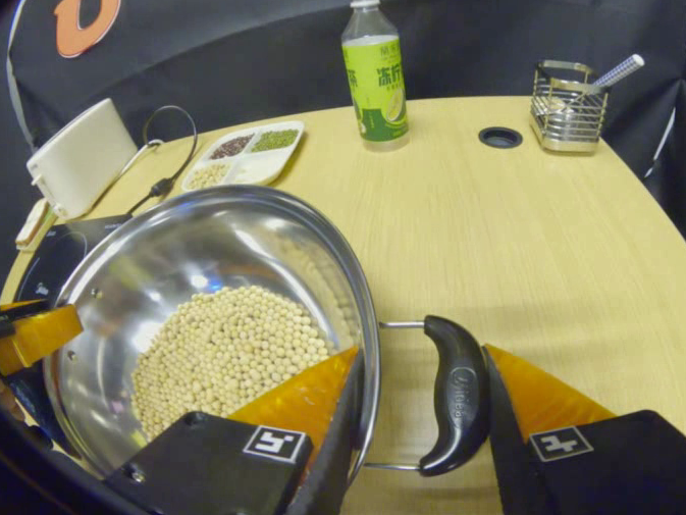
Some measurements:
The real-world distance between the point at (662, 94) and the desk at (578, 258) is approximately 648 mm.
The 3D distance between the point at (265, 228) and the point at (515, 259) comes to 188 mm.
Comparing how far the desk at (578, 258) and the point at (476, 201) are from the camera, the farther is the point at (476, 201).
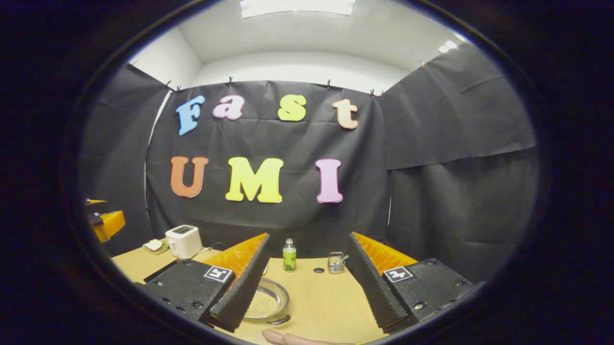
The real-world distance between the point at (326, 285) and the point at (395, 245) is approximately 540 mm.
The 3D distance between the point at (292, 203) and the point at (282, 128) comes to 568 mm.
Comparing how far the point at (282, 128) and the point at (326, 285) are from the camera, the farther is the point at (282, 128).
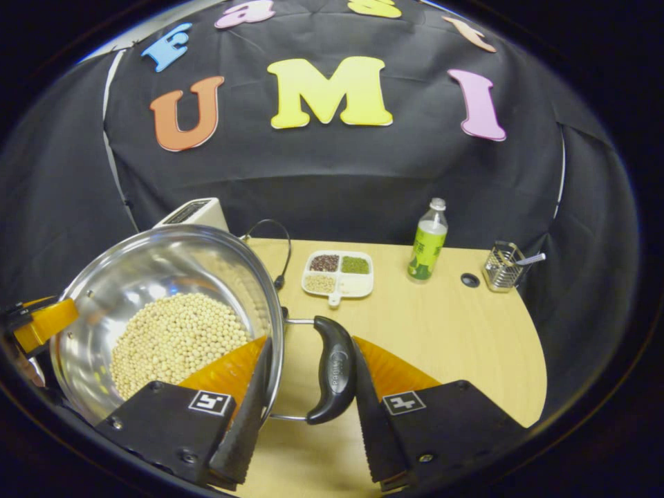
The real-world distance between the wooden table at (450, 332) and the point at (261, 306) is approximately 380 mm.
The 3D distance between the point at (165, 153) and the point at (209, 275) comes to 673 mm.
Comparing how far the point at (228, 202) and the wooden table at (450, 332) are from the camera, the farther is the point at (228, 202).
